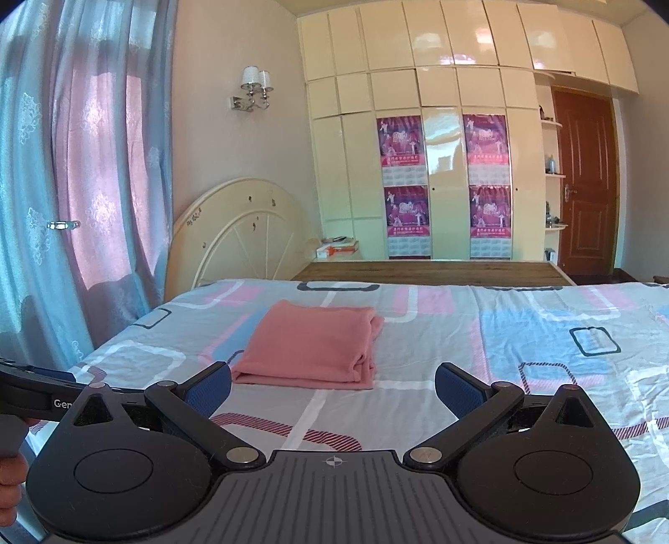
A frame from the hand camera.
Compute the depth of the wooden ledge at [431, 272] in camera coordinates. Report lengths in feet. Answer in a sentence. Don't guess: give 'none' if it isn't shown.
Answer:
The depth of the wooden ledge at [431, 272] is 6.8 feet.
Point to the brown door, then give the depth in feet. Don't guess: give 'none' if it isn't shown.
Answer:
[583, 184], 7.9 feet
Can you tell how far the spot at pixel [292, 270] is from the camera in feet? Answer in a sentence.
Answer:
The depth of the spot at pixel [292, 270] is 7.5 feet.
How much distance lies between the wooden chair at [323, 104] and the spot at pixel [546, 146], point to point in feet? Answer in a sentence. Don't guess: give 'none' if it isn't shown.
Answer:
none
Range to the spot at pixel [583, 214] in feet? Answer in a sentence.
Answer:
The z-distance from the camera to the spot at pixel [583, 214] is 8.3 feet.
